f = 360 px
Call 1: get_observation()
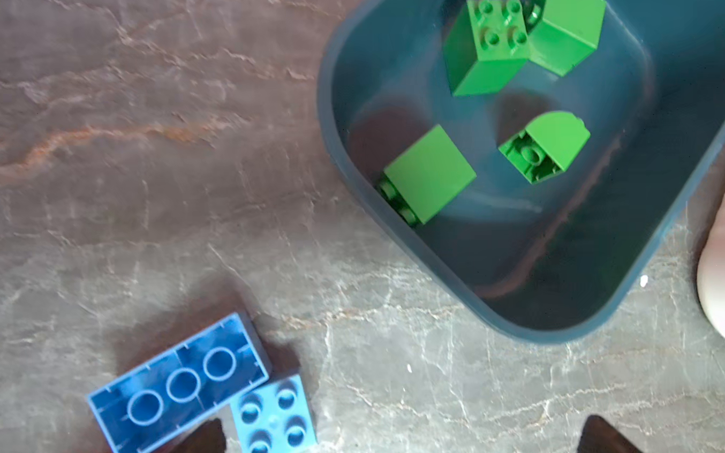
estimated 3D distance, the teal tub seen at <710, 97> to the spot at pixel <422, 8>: 17 centimeters
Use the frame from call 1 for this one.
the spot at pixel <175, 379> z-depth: 17 centimeters
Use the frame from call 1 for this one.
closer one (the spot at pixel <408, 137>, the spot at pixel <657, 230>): the spot at pixel <657, 230>
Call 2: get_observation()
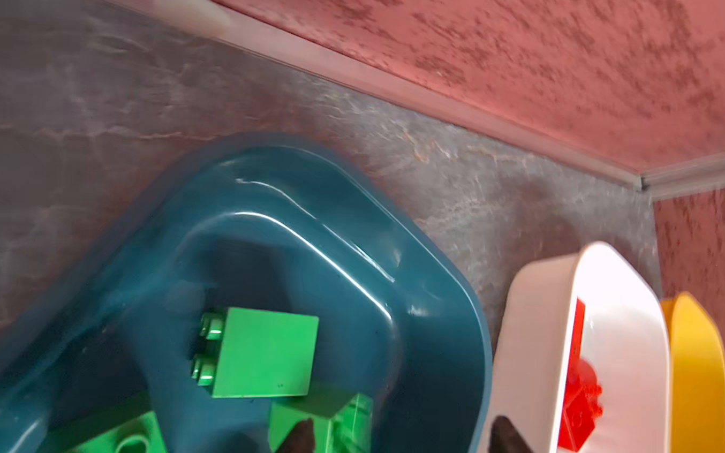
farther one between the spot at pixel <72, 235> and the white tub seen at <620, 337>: the white tub seen at <620, 337>
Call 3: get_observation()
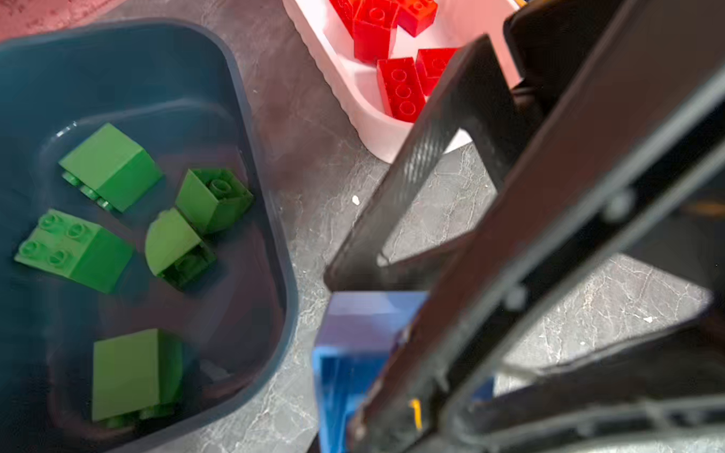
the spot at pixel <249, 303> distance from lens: 25 centimeters
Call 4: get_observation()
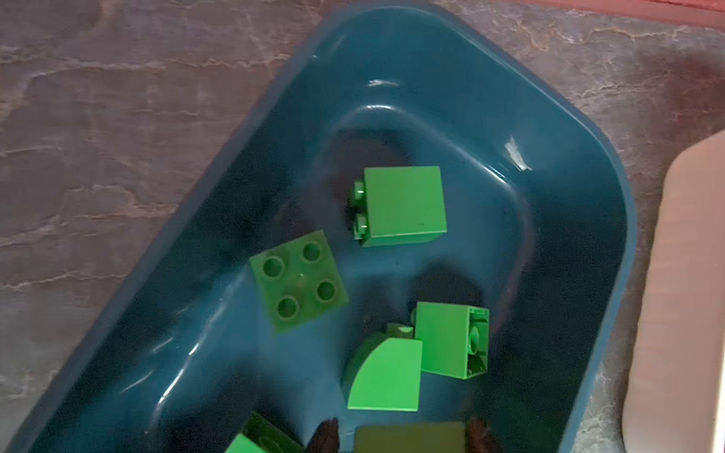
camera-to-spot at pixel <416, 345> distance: 16 centimeters
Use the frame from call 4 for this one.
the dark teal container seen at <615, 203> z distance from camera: 16 centimeters
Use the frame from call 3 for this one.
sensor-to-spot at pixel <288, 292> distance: 19 centimeters
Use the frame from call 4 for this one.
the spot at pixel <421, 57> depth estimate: 17 centimeters
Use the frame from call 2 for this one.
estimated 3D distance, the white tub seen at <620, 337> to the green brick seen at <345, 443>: 30 centimeters
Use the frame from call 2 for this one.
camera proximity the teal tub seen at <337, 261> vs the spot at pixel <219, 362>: the spot at pixel <219, 362>
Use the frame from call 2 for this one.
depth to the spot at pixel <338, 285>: 20 centimeters
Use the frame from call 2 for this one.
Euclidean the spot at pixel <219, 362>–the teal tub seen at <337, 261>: 8 centimeters
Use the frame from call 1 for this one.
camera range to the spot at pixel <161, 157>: 20 centimeters
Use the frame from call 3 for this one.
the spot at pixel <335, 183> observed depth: 30 centimeters
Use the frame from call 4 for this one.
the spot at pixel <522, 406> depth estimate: 16 centimeters
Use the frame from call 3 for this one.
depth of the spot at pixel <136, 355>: 21 centimeters
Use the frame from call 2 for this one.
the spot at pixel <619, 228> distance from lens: 41 centimeters
